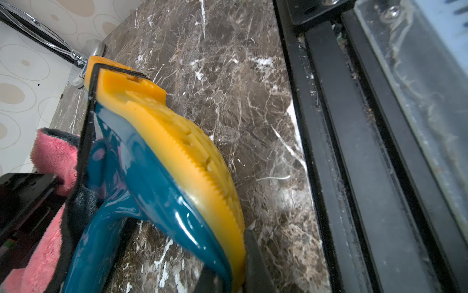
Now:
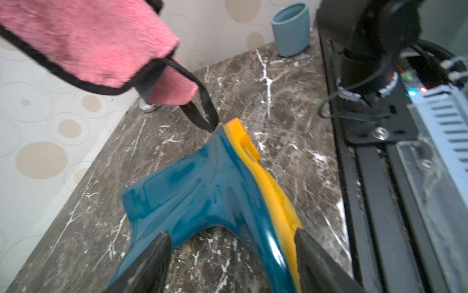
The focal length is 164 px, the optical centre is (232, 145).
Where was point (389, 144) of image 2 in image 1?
[345, 11]
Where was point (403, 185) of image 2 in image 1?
[364, 55]
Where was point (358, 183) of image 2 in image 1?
[311, 76]
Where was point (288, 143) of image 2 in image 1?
[228, 59]
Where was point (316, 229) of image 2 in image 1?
[265, 148]
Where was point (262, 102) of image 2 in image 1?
[196, 24]
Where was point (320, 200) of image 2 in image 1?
[267, 112]
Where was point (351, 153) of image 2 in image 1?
[301, 43]
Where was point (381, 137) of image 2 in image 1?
[333, 2]
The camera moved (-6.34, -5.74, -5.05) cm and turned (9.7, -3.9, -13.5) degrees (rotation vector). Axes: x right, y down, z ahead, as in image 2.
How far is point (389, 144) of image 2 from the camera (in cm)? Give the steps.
Same point in image 1: (345, 11)
Lens distortion: small, but non-square pixels can throw off triangulation
Depth ≈ 20.2 cm
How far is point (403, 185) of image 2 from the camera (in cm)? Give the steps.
Same point in image 1: (364, 55)
Lens distortion: small, but non-square pixels can throw off triangulation
Depth ≈ 17.7 cm
